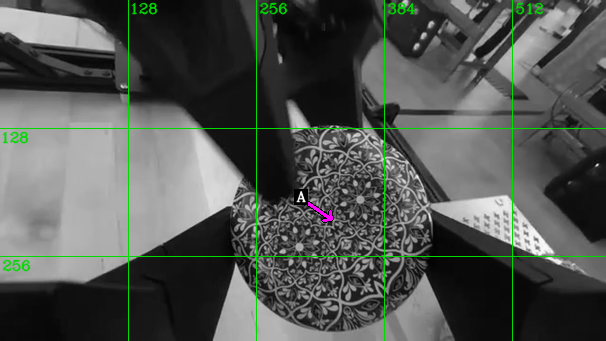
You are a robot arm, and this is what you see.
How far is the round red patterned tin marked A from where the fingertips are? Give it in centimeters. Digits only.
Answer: 1.5
